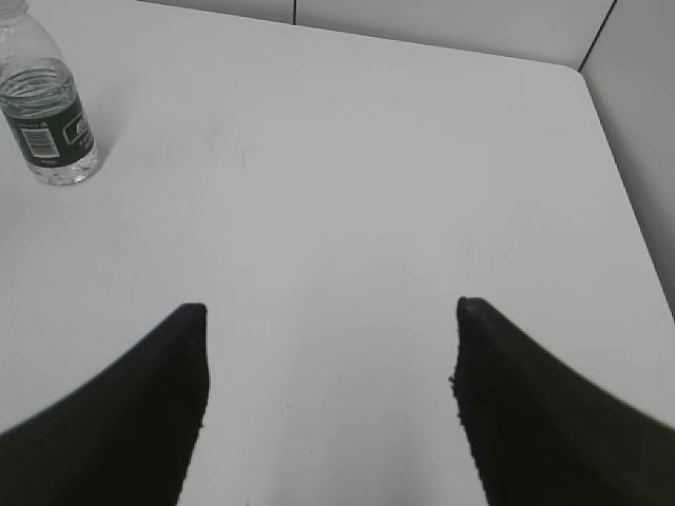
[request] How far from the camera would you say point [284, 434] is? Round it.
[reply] 35 cm
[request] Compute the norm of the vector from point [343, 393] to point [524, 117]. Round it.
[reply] 41 cm
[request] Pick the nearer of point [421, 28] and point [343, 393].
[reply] point [343, 393]
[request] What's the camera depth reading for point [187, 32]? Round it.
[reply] 65 cm
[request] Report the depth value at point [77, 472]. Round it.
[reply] 6 cm
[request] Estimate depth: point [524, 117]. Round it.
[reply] 62 cm
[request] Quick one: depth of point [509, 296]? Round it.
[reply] 45 cm
